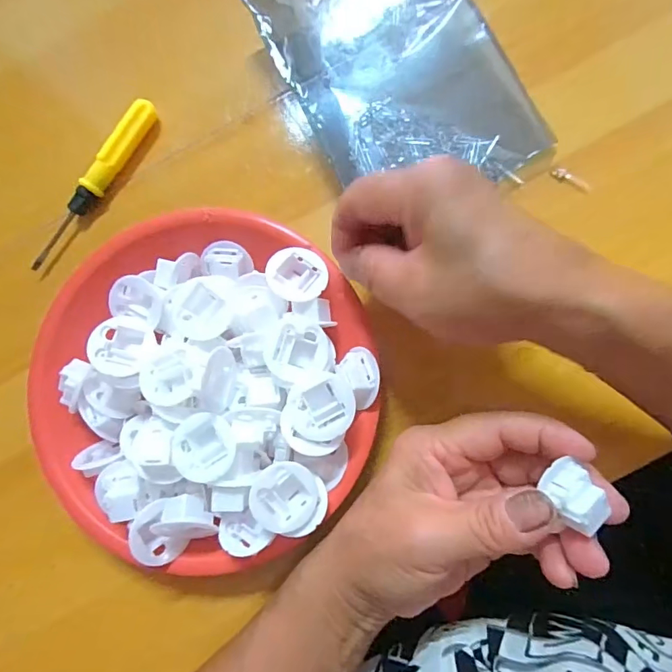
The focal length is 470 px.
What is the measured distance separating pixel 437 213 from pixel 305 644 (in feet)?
0.663

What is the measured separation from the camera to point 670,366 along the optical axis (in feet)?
0.560

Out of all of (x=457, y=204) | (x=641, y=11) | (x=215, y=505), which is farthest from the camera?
(x=641, y=11)

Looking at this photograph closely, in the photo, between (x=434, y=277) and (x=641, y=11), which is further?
(x=641, y=11)

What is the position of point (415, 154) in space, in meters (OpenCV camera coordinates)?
(0.049, -0.111, 0.286)

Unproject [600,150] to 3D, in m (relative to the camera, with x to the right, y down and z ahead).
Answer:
(0.159, -0.111, 0.280)

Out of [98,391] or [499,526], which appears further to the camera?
[98,391]

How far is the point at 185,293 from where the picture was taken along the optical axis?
245 millimetres

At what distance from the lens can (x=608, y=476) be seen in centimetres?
26.5

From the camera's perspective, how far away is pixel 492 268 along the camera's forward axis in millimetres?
169

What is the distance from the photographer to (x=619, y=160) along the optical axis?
0.913 ft

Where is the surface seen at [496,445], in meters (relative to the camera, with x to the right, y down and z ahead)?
(0.071, 0.049, 0.207)

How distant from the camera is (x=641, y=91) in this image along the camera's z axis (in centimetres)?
28.1

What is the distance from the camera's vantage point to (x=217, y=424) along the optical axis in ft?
0.763

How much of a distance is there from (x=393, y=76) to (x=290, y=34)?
6.5cm

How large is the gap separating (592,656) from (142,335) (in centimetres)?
27.0

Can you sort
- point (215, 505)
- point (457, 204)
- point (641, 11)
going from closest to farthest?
1. point (457, 204)
2. point (215, 505)
3. point (641, 11)

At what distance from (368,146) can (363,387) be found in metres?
0.152

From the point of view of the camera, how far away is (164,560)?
0.243 metres

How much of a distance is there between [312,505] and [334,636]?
62 mm

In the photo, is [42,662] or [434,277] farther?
[42,662]

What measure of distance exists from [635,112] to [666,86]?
0.076 ft

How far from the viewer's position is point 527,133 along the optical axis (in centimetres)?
27.4
